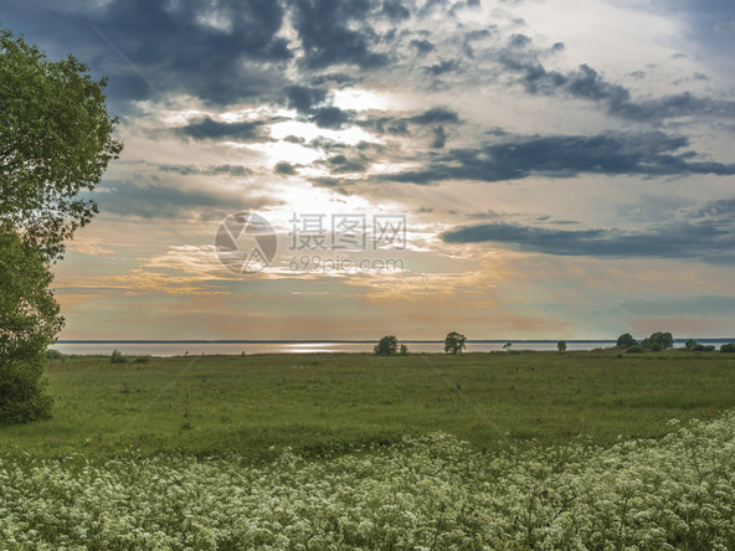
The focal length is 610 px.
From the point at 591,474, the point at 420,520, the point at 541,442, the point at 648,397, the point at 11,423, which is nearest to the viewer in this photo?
the point at 420,520

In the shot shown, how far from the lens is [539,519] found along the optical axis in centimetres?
1123

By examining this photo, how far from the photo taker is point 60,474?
15831mm

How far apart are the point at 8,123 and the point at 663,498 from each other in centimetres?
1862

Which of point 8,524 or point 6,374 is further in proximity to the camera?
point 6,374

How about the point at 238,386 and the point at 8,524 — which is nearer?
the point at 8,524

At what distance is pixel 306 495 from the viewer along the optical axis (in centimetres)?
1331

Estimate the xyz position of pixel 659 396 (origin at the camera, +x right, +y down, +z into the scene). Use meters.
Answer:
(18.84, 7.78, 41.94)

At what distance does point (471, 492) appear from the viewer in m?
16.1

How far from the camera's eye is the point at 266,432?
29033 millimetres

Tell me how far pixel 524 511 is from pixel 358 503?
131 inches

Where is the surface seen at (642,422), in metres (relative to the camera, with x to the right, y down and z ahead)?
(13.58, 7.27, 32.15)

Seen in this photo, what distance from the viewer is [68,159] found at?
1892cm

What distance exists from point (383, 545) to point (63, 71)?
18.7 meters

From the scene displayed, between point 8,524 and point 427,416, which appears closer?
point 8,524

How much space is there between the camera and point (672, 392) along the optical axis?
145ft

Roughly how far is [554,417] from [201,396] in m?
26.3

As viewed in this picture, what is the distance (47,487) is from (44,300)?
10.4m

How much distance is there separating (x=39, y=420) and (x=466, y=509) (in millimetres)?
31216

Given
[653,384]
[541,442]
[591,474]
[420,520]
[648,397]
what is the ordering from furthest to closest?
[653,384]
[648,397]
[541,442]
[591,474]
[420,520]

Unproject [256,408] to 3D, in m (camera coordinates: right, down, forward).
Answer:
(-7.22, 8.54, 39.02)

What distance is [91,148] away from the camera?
19.6 m

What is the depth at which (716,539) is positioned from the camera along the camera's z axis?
10532 millimetres
